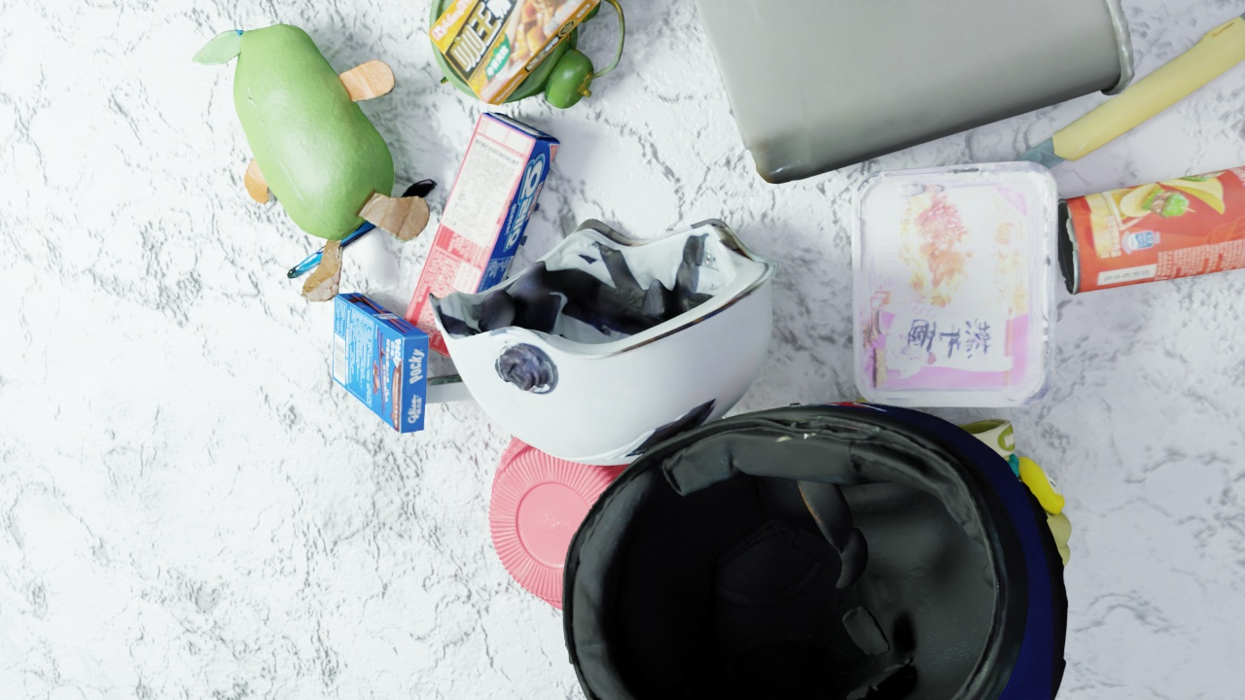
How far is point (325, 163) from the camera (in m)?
0.734
